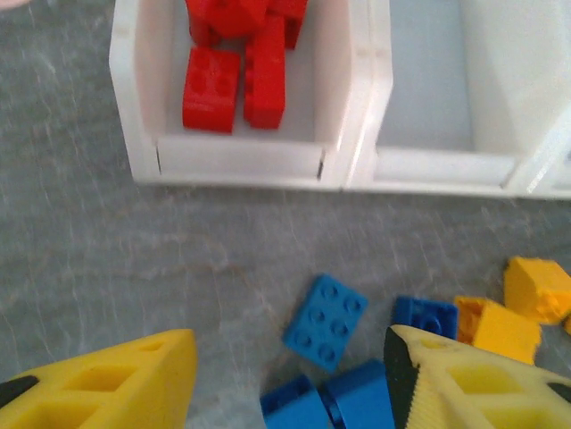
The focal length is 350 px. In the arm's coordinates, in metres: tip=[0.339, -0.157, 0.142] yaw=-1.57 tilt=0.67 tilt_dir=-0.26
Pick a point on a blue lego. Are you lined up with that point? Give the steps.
Blue lego: at (433, 316)
Spot straight below the gripper: (247, 310)
Offset right in the image: about 0.111 m
Offset up in the image: about -0.005 m
Image right, in the arm's axes = (cos(yaw), sin(yaw)) = (cos(-1.57), sin(-1.57)) = (0.001, -1.000)
Image up, in the arm's axes = (-sin(yaw), cos(yaw)) = (1.000, 0.001)
Move = offset right * image right + offset up * image up = 0.111 * (0.001, -1.000) + (-0.005) * (1.000, 0.001) = (-0.005, -0.111) m
Goal = tip + move = (0.339, -0.157) + (-0.005, -0.111) = (0.334, -0.268) m
Distance to move = sqrt((-0.005)^2 + (-0.111)^2) = 0.111 m
Lined up (within 0.02 m)? 0.111 >= 0.02, so no
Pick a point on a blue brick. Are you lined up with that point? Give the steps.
Blue brick: at (319, 331)
Spot straight below the gripper: (247, 310)
Offset right in the image: about 0.041 m
Offset up in the image: about -0.011 m
Image right, in the arm's axes = (cos(yaw), sin(yaw)) = (cos(-1.57), sin(-1.57)) = (0.001, -1.000)
Image up, in the arm's axes = (-sin(yaw), cos(yaw)) = (1.000, 0.001)
Move = offset right * image right + offset up * image up = 0.041 * (0.001, -1.000) + (-0.011) * (1.000, 0.001) = (-0.011, -0.041) m
Goal = tip + move = (0.339, -0.157) + (-0.011, -0.041) = (0.328, -0.198) m
Distance to move = sqrt((-0.011)^2 + (-0.041)^2) = 0.042 m
Lined up (within 0.02 m)? 0.042 >= 0.02, so no
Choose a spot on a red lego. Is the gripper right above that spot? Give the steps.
Red lego: at (212, 73)
Spot straight below the gripper: (247, 310)
Offset right in the image: about -0.024 m
Offset up in the image: about 0.145 m
Image right, in the arm's axes = (cos(yaw), sin(yaw)) = (cos(-1.57), sin(-1.57)) = (0.001, -1.000)
Image up, in the arm's axes = (-sin(yaw), cos(yaw)) = (1.000, 0.001)
Move = offset right * image right + offset up * image up = -0.024 * (0.001, -1.000) + 0.145 * (1.000, 0.001) = (0.145, 0.024) m
Goal = tip + move = (0.339, -0.157) + (0.145, 0.024) = (0.484, -0.133) m
Distance to move = sqrt(0.145^2 + 0.024^2) = 0.147 m
Lined up (within 0.02 m)? 0.147 >= 0.02, so no
